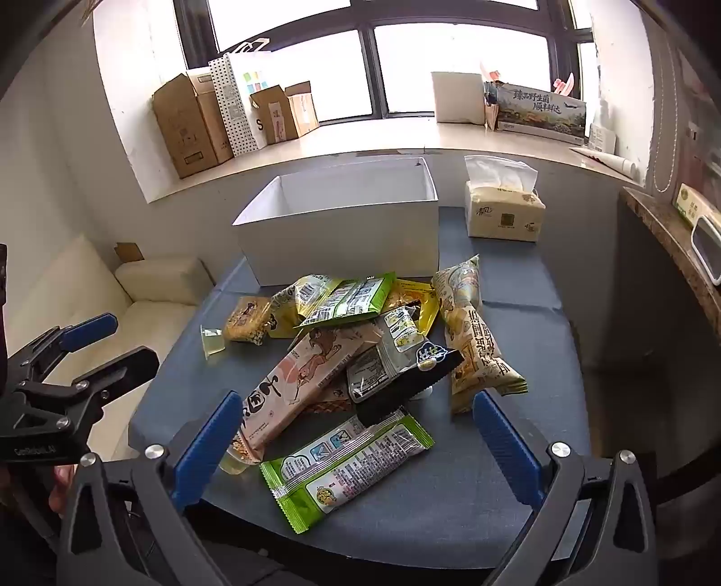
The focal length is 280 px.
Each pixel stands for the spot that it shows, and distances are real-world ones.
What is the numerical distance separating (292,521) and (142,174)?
42.35 inches

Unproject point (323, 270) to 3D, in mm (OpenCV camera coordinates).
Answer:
(-48, -61, 404)

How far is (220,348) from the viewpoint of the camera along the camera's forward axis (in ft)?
1.161

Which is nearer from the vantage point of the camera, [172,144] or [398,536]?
[398,536]

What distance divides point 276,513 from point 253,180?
0.681 m

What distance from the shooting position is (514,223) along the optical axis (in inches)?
15.65

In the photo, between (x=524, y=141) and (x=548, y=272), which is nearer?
(x=548, y=272)

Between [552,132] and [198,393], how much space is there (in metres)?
1.042

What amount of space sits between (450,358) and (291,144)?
31.43 inches

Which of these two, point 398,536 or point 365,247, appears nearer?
point 398,536

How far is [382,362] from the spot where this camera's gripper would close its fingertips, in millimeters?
110

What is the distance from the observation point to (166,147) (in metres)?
0.727

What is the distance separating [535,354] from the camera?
0.271m

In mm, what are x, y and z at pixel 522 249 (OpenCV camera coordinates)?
(285, -106, 403)

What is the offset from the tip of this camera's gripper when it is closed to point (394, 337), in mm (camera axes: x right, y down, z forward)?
(34, -13, 116)

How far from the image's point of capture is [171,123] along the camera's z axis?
2.133ft

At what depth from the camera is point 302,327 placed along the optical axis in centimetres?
26.2

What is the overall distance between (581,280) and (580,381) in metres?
0.492

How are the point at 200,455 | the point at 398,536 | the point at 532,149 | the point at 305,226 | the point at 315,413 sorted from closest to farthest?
1. the point at 200,455
2. the point at 398,536
3. the point at 315,413
4. the point at 305,226
5. the point at 532,149

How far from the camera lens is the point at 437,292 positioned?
33.0 centimetres

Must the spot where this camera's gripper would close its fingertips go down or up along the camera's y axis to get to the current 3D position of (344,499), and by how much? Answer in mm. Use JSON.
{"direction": "down", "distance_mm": 125}

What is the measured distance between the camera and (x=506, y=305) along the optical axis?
32.8cm

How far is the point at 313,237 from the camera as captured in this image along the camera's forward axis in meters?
0.362

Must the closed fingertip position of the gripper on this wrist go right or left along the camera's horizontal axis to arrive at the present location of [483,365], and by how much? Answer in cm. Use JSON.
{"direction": "right", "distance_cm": 11.3}

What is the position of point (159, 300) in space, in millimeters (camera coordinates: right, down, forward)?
(-839, -48, 969)

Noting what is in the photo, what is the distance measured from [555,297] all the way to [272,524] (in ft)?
1.459

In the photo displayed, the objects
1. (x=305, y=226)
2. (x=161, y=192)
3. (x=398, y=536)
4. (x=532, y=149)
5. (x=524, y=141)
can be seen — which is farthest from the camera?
(x=161, y=192)
